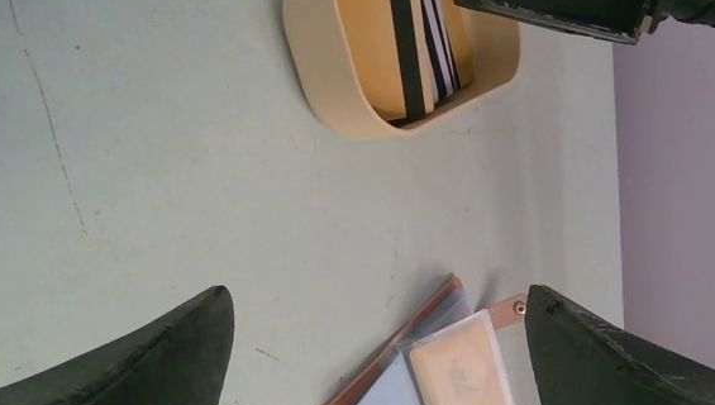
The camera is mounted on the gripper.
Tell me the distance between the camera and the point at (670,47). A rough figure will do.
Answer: 69 centimetres
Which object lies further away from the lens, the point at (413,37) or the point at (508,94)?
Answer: the point at (508,94)
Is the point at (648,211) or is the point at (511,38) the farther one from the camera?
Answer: the point at (648,211)
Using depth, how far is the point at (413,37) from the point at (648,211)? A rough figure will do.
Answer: 57 centimetres
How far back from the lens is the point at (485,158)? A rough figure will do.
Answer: 43 centimetres
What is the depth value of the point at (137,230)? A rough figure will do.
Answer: 22 centimetres
